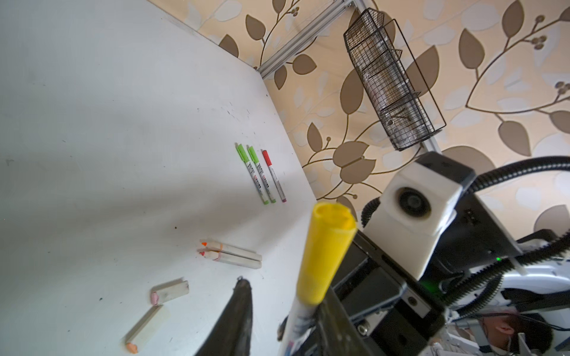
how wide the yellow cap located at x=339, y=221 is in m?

0.011

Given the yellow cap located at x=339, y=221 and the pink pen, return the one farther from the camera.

pink pen

